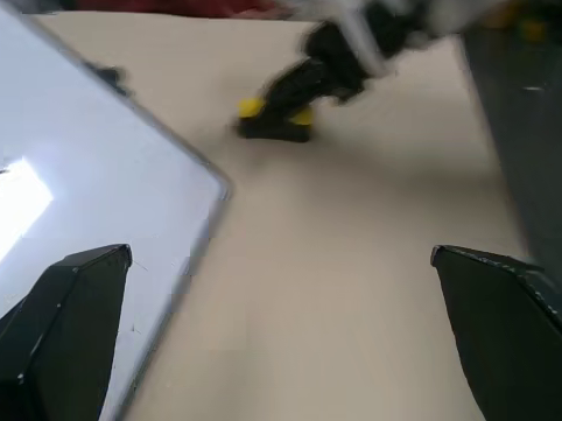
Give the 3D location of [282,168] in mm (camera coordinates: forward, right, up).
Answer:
(363, 1, 33)

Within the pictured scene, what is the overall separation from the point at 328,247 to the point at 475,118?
0.21 m

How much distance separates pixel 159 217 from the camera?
0.28m

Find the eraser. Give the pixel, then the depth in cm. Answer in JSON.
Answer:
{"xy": [273, 128], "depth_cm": 38.8}

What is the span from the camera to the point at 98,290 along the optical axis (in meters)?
0.08

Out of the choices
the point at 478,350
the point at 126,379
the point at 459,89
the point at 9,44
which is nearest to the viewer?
the point at 478,350

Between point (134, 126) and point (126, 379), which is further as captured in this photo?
point (134, 126)

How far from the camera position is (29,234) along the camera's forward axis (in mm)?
224

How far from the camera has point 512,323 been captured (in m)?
0.08

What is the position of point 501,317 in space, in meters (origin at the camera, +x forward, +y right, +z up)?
(0.081, 0.038, -0.018)

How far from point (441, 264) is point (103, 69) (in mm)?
284

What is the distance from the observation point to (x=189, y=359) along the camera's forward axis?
0.763 ft

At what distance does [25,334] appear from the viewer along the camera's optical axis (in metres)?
0.06

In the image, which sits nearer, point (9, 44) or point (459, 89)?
point (9, 44)

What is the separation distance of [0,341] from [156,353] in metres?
0.19

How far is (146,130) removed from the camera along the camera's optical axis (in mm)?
318

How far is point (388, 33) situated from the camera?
319mm

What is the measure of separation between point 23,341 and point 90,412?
23 millimetres
